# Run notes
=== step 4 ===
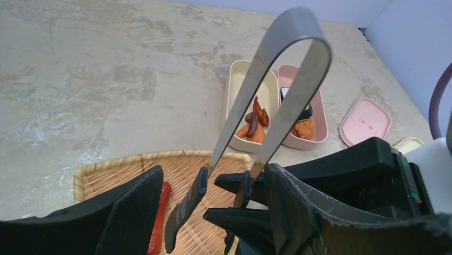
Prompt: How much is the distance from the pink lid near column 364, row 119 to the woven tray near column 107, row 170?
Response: 55.0 cm

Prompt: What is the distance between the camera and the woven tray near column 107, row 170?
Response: 29.2 cm

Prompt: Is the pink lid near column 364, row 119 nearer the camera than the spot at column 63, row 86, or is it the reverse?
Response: The spot at column 63, row 86

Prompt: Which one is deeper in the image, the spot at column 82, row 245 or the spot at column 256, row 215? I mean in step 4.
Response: The spot at column 256, row 215

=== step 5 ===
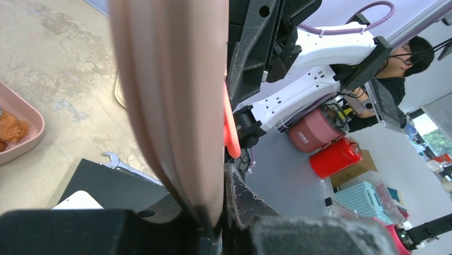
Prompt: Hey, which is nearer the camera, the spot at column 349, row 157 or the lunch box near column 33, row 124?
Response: The lunch box near column 33, row 124

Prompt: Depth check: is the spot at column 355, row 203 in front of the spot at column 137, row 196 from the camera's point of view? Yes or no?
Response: No

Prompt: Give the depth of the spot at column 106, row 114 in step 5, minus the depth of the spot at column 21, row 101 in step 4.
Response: 13.6 cm

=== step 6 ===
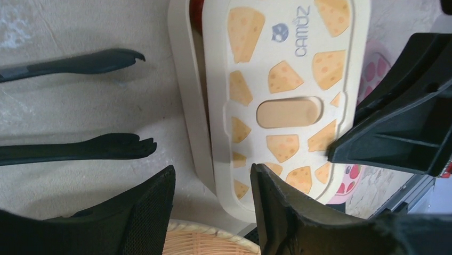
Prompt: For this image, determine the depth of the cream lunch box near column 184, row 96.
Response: 18.0 cm

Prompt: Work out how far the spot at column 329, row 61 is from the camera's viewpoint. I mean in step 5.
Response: 39.4 cm

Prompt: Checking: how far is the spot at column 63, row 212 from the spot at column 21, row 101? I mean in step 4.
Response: 37.3 cm

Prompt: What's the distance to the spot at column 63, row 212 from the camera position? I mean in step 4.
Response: 7.3 cm

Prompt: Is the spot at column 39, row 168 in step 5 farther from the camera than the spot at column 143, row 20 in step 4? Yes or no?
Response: No

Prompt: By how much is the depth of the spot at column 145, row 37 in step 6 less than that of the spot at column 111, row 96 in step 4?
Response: 22.1 cm

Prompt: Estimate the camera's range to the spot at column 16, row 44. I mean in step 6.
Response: 12.8 cm

